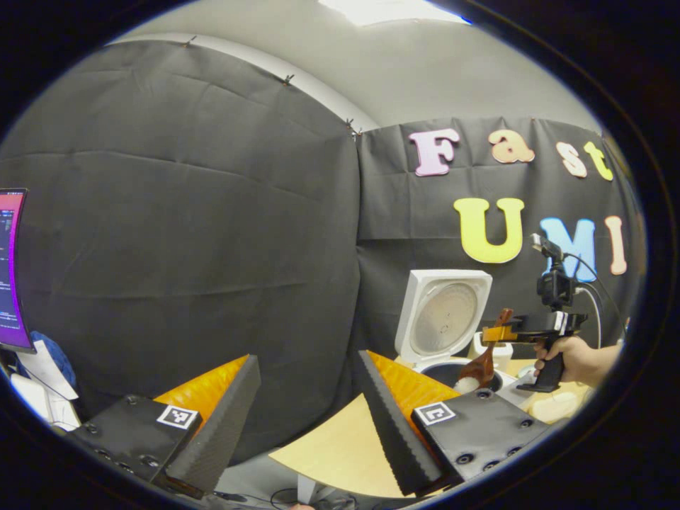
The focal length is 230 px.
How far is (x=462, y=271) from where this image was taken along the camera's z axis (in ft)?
1.639

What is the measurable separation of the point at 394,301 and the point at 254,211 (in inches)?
31.78

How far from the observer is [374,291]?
45.87 inches

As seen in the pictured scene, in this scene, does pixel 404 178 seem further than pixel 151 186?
Yes

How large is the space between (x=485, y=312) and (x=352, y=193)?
99.5 cm

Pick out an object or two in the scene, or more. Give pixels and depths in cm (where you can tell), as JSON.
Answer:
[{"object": "white rice cooker", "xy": [443, 316], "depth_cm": 50.3}, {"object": "wooden spoon", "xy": [479, 365]}]

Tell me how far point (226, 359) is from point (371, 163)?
138.7 cm

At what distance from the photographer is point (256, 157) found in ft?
2.304

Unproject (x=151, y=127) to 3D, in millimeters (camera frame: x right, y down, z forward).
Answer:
(-494, -414, 361)

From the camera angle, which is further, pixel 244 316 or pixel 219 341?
pixel 244 316

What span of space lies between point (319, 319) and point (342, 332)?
225 millimetres

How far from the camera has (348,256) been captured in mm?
1191

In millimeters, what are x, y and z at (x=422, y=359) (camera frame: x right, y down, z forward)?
(227, 304, 508)

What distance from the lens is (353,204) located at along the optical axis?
4.127 ft

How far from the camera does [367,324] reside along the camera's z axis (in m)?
1.151

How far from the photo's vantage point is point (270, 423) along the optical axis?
71.1 cm

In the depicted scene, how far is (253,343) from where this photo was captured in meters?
0.691

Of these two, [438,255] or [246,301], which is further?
[438,255]
